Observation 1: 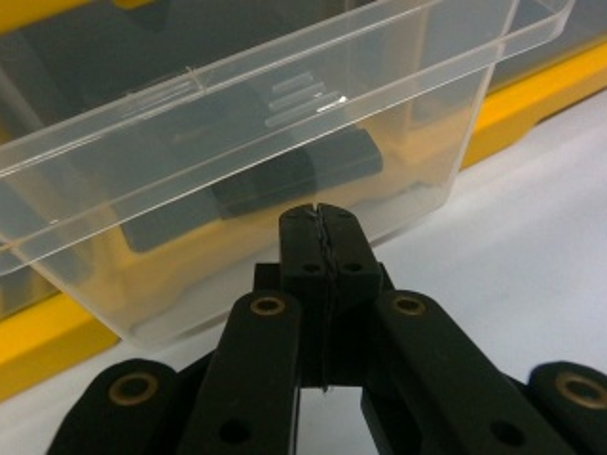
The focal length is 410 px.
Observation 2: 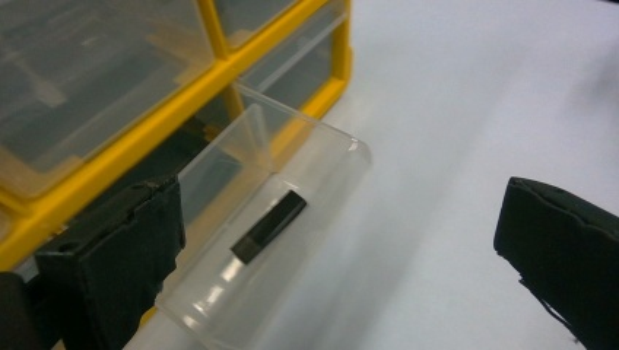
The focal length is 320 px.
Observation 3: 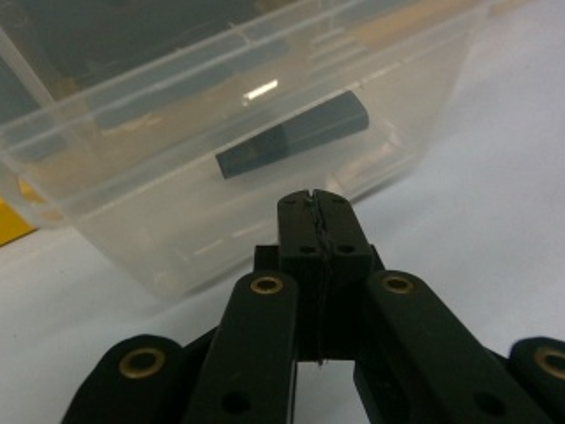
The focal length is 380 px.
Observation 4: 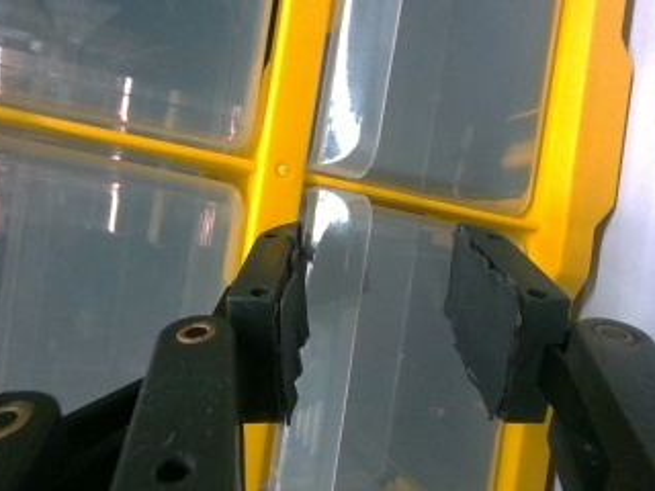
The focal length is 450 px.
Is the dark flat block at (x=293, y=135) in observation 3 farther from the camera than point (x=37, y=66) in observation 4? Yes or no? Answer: Yes.
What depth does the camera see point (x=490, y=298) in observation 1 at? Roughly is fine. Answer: 6 in.
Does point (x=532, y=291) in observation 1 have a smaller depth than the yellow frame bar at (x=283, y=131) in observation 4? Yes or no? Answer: No.
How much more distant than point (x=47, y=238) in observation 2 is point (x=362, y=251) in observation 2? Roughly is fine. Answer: 4 in.
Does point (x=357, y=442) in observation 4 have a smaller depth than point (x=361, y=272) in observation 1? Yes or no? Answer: No.
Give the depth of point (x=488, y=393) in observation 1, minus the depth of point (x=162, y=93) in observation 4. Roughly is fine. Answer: -2 in.
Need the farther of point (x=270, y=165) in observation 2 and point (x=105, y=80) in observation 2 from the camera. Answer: Point (x=270, y=165) in observation 2.
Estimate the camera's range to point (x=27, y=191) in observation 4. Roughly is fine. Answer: 4 in.
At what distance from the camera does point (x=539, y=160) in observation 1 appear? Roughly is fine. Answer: 7 in.
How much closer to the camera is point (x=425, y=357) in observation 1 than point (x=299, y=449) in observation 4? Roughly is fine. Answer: 2 in.
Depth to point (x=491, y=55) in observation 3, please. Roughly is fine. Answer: 8 in.
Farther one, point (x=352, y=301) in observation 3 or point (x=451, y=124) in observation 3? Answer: Point (x=451, y=124) in observation 3.
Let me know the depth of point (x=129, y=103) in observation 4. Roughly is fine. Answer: 4 in.
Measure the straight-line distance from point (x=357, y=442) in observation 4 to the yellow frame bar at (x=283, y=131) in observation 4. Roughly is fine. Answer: 3 in.
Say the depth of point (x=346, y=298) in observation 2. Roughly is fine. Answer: 9 in.
